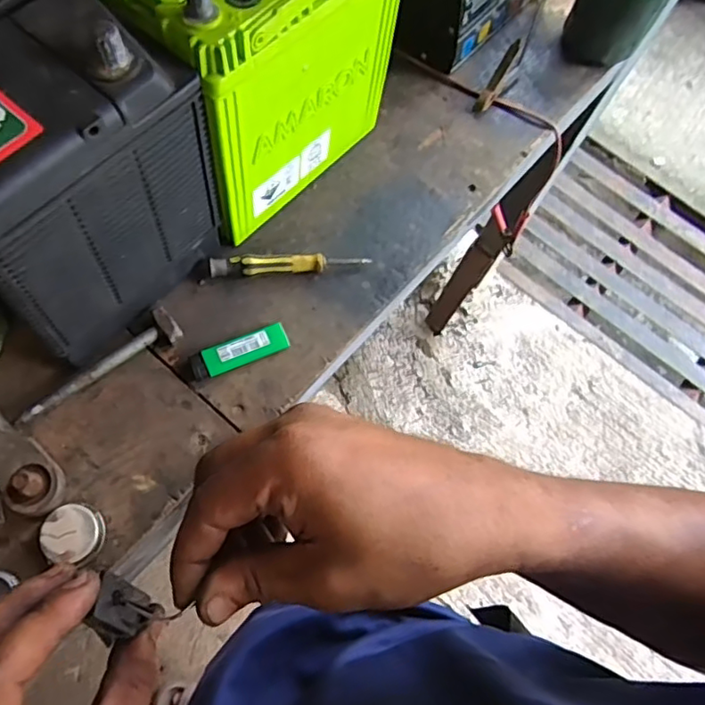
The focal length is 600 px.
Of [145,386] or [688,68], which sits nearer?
[145,386]

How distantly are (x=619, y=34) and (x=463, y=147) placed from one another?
0.200 metres

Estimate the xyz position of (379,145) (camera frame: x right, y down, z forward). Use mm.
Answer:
(25, -202, 592)

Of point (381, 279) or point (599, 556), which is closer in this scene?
point (599, 556)

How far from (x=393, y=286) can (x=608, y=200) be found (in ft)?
4.305

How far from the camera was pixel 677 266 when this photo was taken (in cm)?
158.9

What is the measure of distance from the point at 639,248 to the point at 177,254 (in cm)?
141.0

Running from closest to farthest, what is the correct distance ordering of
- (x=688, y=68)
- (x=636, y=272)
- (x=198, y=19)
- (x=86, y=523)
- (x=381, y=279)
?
(x=198, y=19), (x=86, y=523), (x=381, y=279), (x=636, y=272), (x=688, y=68)

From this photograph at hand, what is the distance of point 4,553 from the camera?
404mm

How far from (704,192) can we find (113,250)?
172.0cm

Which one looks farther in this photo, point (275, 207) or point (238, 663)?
point (275, 207)

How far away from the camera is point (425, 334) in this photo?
149.4cm

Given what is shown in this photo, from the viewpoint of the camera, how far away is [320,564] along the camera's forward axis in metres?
0.223

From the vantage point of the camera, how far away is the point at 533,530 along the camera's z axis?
0.782 ft

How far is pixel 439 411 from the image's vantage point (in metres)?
1.459

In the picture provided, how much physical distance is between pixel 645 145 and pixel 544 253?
1.378 ft

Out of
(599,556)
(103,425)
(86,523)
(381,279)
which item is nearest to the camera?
(599,556)

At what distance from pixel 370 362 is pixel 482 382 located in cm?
27.5

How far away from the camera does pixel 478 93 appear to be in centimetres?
62.1

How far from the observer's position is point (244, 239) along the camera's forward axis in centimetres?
52.1

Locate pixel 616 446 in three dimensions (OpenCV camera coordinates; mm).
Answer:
(594, 213, 1425)

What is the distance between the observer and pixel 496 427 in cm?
142.8

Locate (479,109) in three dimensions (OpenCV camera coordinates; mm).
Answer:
(124, -242, 611)
